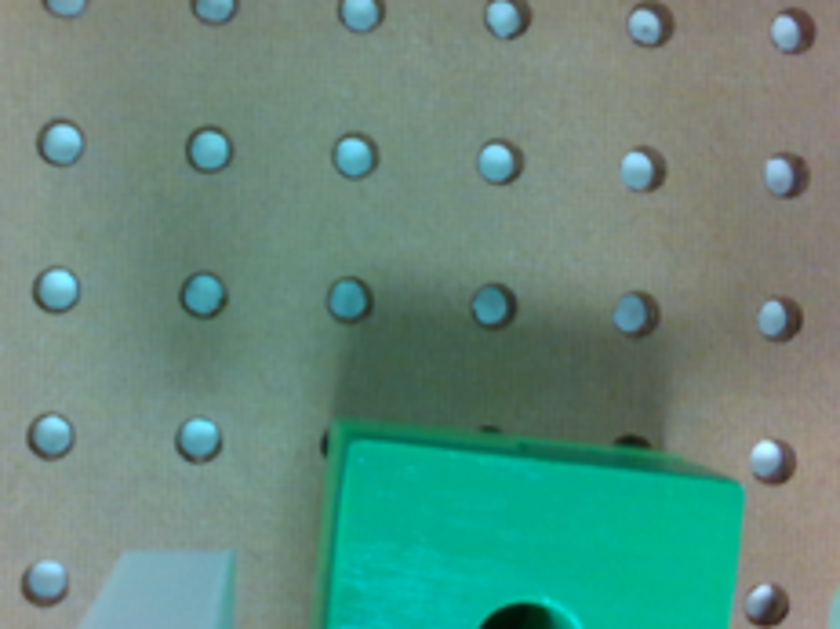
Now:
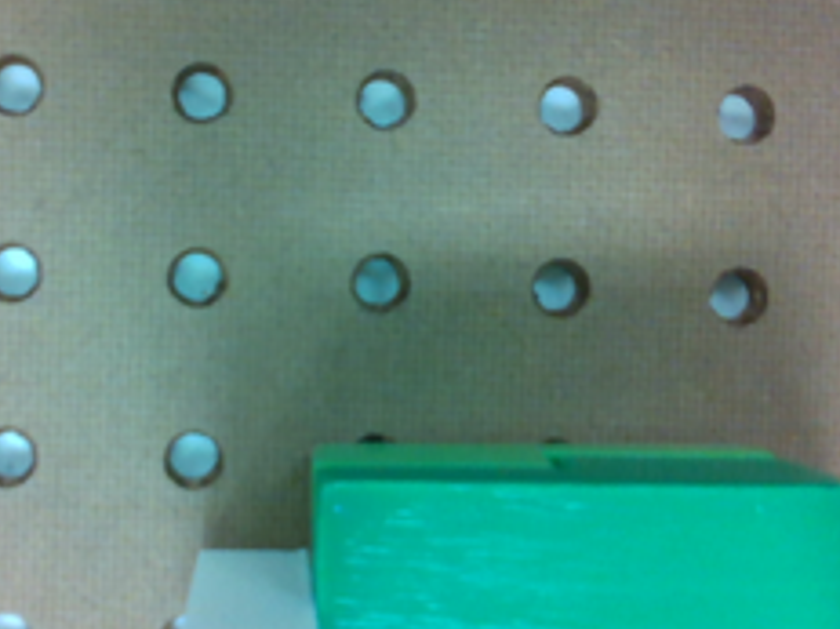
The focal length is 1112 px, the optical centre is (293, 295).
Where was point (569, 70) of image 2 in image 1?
[501, 134]
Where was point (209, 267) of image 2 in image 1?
[213, 287]
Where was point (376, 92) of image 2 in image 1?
[348, 149]
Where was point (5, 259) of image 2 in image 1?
[51, 279]
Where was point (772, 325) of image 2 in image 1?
[663, 337]
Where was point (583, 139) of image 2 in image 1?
[512, 188]
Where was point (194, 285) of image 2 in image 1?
[201, 301]
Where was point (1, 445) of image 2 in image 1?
[46, 427]
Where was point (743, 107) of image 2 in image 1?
[641, 162]
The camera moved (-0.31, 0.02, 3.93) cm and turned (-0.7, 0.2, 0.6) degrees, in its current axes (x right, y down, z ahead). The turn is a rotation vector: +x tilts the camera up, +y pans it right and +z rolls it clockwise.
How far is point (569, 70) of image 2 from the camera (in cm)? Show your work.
Match in image 1: (501, 134)
Lens distortion: small
Corrected for the turn = (501, 134) rotated by (0.7, -0.2, -0.6) degrees = (496, 118)
Disparity in x = 496 − 569 = -73 px
Pixels from centre = 496 − 293 = 203 px
Depth = (focal length × move right − pixels from centre × move ahead) ÷ disparity = (1112 × (-0.31) − 203 × 3.93) ÷ (-73) = (-344.72 − 797.79) ÷ (-73) = -1142.51 ÷ (-73) = 15.7 cm
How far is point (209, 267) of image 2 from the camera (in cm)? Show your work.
Match in image 1: (213, 287)
Lens distortion: small
Corrected for the turn = (213, 287) rotated by (0.7, -0.2, -0.6) degrees = (209, 274)
Disparity in y = 274 − 267 = 7 px, too small to triangulate
Depth by eye ≈ 15.6 cm
